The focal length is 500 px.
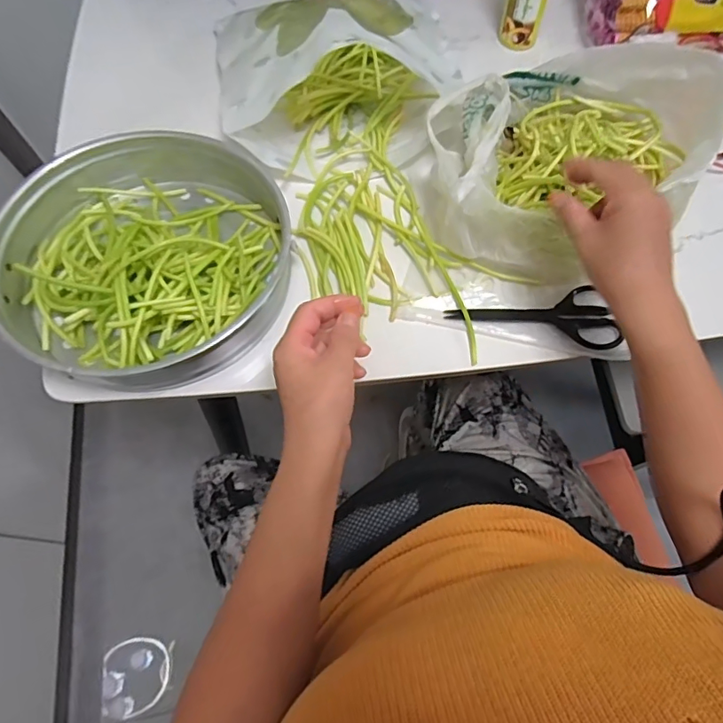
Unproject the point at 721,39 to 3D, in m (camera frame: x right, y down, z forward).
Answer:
(0.490, -0.438, 0.619)

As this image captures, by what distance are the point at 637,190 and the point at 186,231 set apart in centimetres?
43.2

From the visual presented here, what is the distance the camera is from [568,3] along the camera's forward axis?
2.293 feet

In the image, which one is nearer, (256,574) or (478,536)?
(256,574)

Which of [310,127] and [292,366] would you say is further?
[310,127]

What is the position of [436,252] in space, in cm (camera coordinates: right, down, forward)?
(8.0, -11.2, 50.4)

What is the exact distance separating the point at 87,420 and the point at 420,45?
1087mm

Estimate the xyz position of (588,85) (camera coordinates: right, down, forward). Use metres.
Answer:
(0.242, -0.292, 0.498)

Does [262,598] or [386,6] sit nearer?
[262,598]

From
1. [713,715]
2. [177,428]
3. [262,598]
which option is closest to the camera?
[713,715]

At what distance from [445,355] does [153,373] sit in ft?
0.906

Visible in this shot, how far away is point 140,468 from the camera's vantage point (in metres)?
1.235

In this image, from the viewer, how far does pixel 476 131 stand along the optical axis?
1.526 feet

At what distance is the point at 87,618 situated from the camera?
110.7cm

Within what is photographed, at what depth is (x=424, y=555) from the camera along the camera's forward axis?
0.372 m

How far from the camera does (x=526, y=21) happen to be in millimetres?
620

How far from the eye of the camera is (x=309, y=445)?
0.339m

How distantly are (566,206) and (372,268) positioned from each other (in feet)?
0.670

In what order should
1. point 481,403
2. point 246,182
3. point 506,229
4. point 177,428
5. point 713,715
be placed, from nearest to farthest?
1. point 713,715
2. point 506,229
3. point 246,182
4. point 481,403
5. point 177,428

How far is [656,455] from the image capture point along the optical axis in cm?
35.9

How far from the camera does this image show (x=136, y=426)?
1.255 m

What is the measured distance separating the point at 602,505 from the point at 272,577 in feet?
1.290

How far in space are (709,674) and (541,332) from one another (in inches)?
12.79
